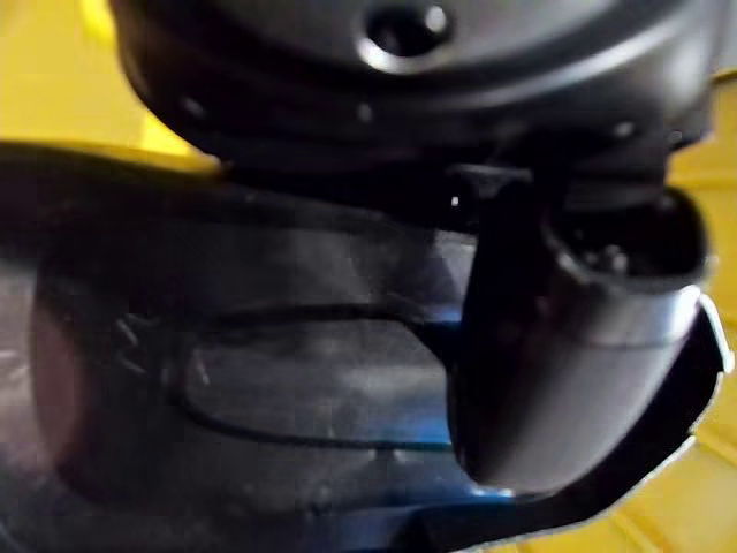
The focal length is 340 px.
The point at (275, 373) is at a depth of 3 inches.
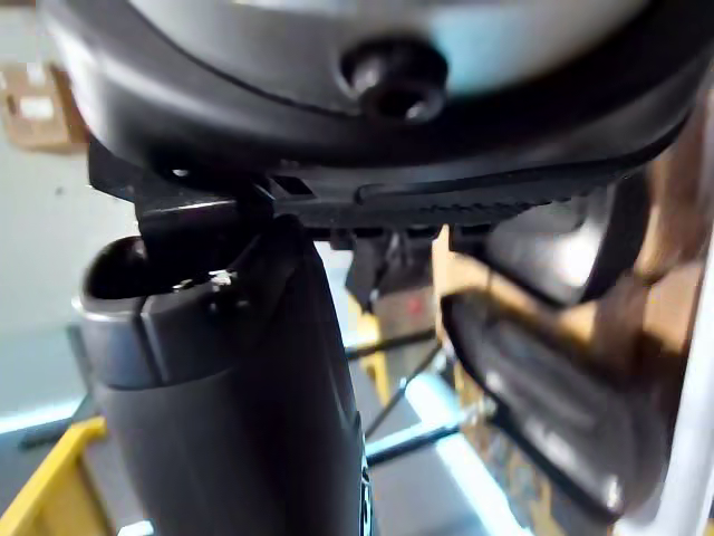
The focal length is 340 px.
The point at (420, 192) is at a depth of 3 inches.
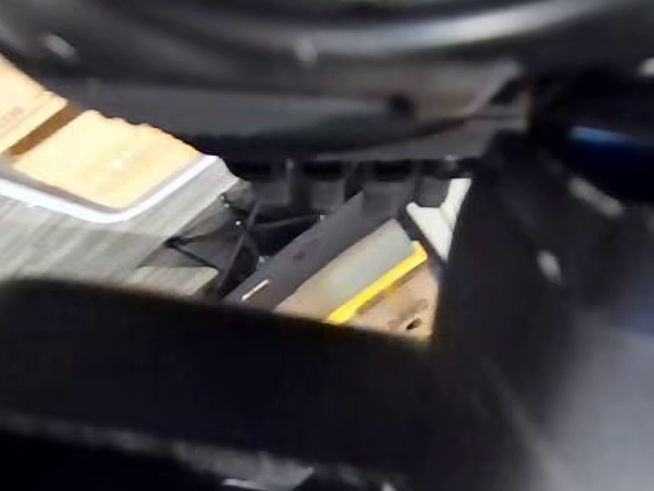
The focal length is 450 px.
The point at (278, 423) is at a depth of 3 inches.
